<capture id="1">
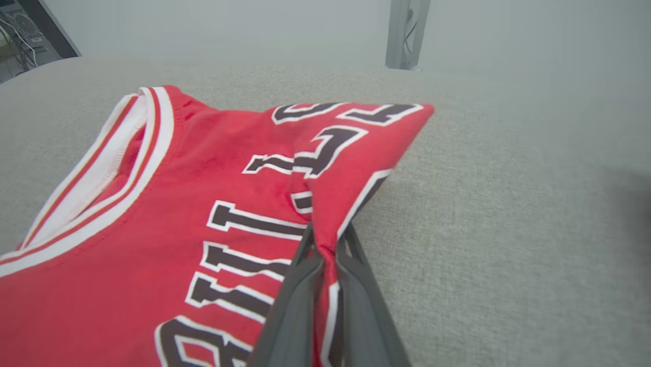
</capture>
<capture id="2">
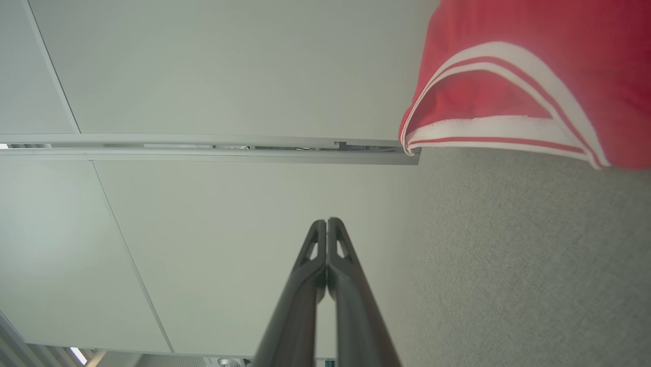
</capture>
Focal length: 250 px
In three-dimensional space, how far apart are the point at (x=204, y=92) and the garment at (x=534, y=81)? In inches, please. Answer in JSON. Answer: {"answer_in": 28.5}
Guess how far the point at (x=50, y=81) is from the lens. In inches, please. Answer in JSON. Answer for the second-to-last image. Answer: {"answer_in": 14.2}
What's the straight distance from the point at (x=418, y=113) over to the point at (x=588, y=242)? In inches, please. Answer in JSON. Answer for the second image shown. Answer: {"answer_in": 6.1}
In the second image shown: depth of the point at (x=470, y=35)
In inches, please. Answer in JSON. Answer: {"answer_in": 6.8}
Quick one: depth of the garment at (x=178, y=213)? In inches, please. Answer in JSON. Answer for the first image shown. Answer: {"answer_in": 5.3}
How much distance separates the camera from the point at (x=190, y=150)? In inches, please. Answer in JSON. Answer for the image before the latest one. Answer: {"answer_in": 6.1}
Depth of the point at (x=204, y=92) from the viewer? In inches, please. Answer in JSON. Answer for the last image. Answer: {"answer_in": 26.1}
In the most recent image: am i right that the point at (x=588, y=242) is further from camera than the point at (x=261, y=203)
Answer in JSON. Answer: {"answer": false}
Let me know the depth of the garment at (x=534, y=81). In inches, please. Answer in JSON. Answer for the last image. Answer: {"answer_in": 5.3}
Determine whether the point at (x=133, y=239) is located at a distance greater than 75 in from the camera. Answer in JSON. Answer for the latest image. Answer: {"answer": false}
